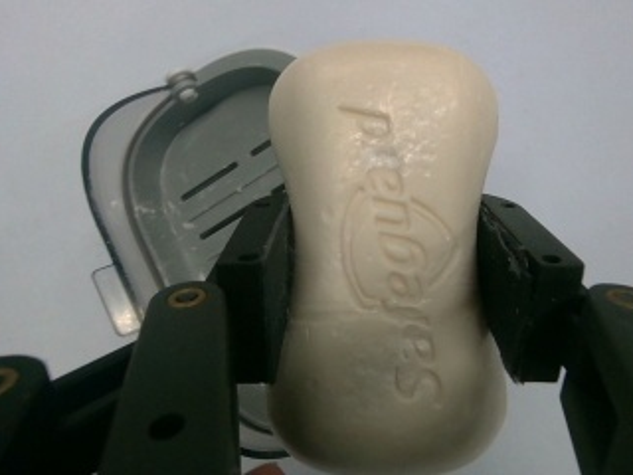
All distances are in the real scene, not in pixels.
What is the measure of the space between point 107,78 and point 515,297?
19.3cm

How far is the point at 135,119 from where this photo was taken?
146 mm

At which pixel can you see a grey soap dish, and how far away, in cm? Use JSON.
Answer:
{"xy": [180, 189], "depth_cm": 16.2}

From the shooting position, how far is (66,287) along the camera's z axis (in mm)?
183

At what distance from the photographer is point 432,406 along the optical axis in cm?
8.3

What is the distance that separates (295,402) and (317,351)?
0.040 feet

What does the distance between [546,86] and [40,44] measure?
0.228m

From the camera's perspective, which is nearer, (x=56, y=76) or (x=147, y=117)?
(x=147, y=117)

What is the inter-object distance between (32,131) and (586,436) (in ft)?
0.731

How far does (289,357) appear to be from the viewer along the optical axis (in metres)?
0.091

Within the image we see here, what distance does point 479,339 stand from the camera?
9.0 cm

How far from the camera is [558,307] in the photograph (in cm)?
7.3

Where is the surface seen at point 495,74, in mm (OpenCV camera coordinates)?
(82, -75, 190)

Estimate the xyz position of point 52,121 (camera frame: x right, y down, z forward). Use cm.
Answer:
(-11.3, -5.0, 19.4)

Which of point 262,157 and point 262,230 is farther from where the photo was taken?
point 262,157

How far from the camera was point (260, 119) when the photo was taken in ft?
0.505

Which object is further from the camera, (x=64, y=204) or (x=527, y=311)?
(x=64, y=204)

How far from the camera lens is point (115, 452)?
0.160 feet
